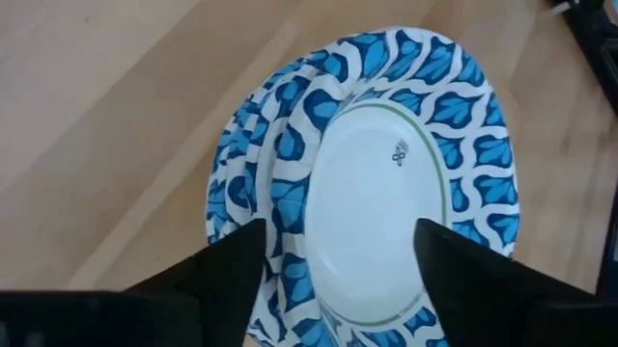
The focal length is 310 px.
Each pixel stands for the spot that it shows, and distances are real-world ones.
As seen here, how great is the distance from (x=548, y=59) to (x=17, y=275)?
2.125ft

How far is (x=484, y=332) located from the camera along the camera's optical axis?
6.7 cm

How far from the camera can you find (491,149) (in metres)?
0.209

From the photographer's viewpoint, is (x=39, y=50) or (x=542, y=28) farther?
(x=542, y=28)

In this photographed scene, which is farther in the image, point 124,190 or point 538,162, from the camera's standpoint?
point 538,162

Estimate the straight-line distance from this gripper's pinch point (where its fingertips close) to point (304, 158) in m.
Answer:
0.033

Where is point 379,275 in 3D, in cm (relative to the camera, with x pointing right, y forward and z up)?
(4.5, 20.6, -6.5)

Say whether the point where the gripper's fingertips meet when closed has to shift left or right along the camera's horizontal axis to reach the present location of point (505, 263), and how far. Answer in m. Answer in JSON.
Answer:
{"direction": "right", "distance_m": 0.034}

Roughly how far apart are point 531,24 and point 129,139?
55.5 centimetres

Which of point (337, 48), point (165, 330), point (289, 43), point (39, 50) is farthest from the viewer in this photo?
point (289, 43)

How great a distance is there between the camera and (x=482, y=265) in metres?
0.069

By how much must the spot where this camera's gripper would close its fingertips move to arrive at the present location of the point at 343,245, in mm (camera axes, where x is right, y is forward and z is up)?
(9, 85, -23)

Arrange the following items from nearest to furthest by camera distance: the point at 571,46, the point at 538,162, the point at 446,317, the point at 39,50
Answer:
1. the point at 446,317
2. the point at 39,50
3. the point at 538,162
4. the point at 571,46

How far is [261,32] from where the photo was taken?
0.230 m

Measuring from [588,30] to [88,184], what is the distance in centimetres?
72.7

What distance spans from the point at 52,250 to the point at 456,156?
0.811 feet

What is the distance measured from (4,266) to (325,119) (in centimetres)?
16.6

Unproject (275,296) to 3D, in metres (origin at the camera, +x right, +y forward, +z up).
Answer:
(-0.014, 0.124, -0.047)

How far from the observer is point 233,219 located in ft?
0.435

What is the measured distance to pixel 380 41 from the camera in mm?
147

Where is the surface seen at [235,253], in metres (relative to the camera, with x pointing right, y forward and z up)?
(-0.019, 0.077, -0.019)

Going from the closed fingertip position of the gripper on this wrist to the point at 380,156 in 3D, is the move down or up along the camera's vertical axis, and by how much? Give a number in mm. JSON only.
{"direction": "up", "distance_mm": 33}

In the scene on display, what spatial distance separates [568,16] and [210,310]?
708 millimetres

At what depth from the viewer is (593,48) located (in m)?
0.535

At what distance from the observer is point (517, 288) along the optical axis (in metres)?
0.060

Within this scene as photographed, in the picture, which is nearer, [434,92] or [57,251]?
[57,251]

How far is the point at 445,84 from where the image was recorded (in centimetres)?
18.8
